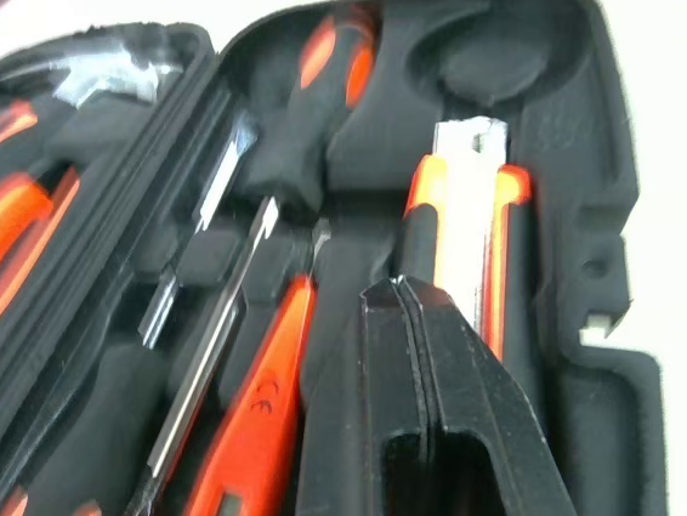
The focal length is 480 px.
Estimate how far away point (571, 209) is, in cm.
11.7
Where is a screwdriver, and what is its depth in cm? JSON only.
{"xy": [238, 493], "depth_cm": 10.2}
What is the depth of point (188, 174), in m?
0.16
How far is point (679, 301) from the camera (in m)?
0.12
